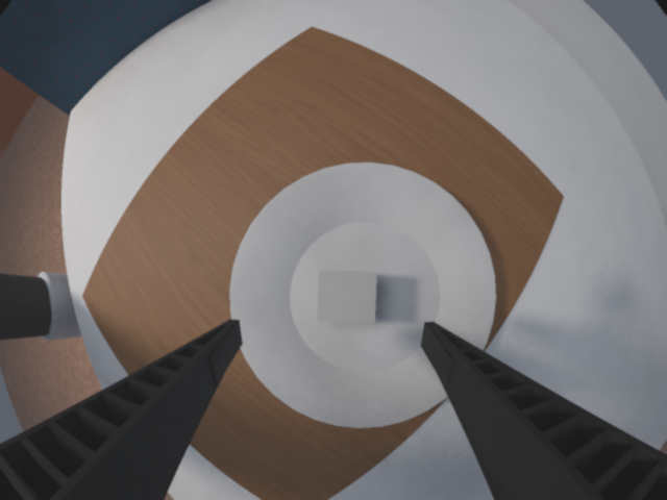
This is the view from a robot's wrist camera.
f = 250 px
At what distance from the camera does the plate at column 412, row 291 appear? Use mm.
The depth is 160 millimetres.
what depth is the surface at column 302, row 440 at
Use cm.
Close to 15.2 centimetres.
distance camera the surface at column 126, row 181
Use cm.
Maybe 19.3 centimetres.
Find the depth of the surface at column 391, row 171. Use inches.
Around 6.3 inches.
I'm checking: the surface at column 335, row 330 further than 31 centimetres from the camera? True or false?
false
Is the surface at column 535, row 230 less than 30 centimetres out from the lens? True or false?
true
